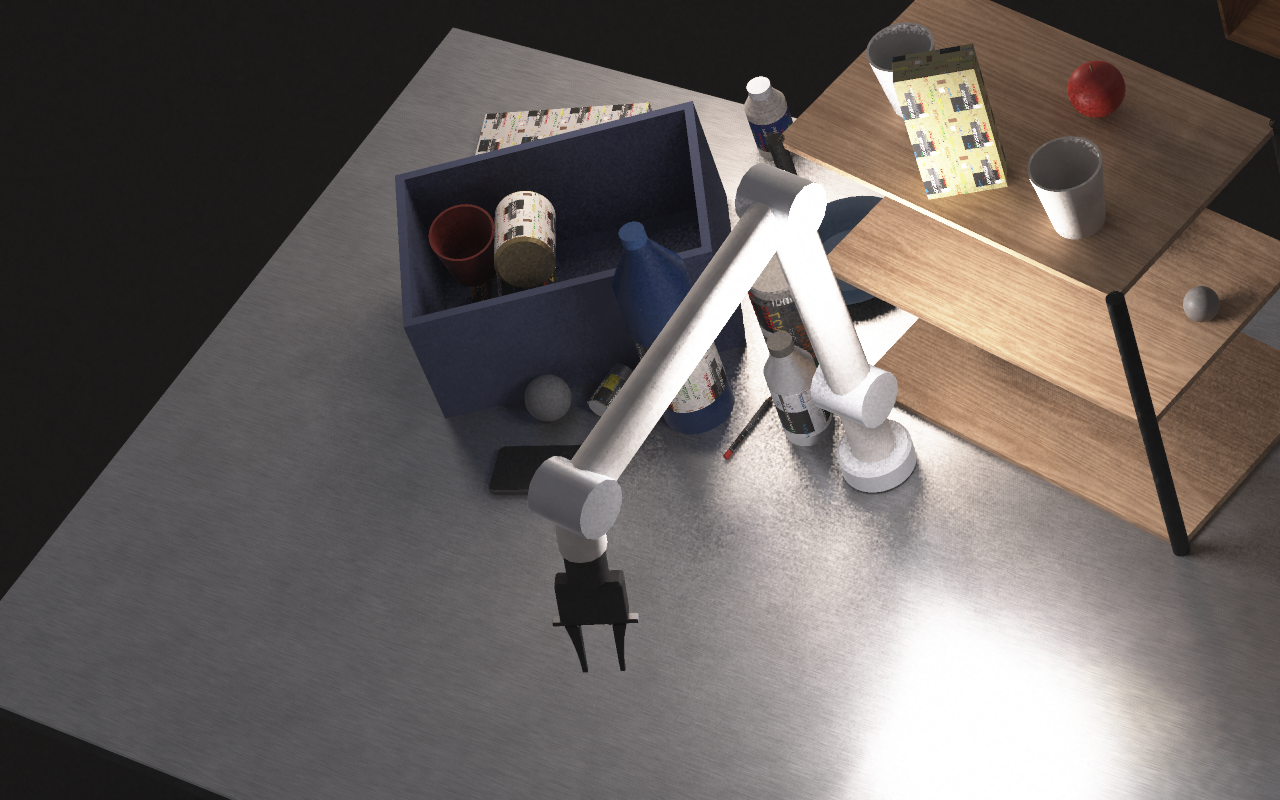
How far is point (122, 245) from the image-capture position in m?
6.695

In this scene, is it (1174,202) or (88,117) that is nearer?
(1174,202)

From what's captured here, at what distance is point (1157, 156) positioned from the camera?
175.12 inches

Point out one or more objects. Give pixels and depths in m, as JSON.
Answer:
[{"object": "pencil", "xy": [747, 428], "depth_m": 4.918}, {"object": "battery", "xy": [609, 388], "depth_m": 4.984}]

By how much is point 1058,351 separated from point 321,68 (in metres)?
2.518

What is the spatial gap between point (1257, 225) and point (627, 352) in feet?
4.678

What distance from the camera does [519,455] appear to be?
4.984 metres

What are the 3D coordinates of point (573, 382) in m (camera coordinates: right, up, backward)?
(-0.081, 0.021, -5.038)

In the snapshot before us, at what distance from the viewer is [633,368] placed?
5029mm

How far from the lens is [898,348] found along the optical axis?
4935 mm

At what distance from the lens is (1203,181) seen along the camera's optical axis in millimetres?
4407

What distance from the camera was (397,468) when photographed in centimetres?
503.4

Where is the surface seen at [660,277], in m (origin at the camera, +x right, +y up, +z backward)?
(0.023, 0.140, -4.767)

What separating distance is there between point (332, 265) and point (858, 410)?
89.3 centimetres

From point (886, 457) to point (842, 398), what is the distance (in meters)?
0.122

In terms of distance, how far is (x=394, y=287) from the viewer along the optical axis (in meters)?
5.239

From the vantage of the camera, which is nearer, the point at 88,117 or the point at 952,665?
the point at 952,665

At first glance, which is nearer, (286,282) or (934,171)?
(934,171)
